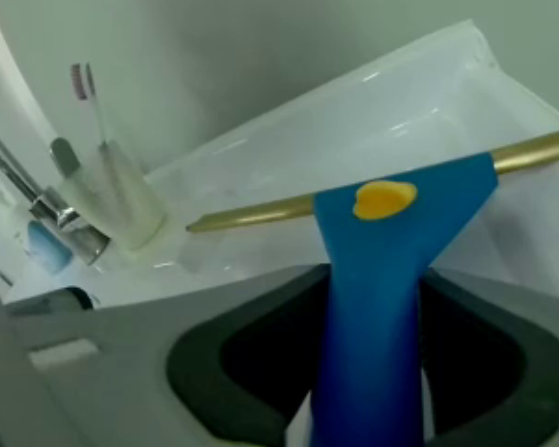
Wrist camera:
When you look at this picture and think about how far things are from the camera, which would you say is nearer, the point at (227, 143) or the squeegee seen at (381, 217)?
The squeegee seen at (381, 217)
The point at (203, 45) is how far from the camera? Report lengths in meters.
0.340 m
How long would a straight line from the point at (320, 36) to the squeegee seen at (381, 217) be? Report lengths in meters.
0.287 m
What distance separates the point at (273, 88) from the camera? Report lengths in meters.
0.358 m
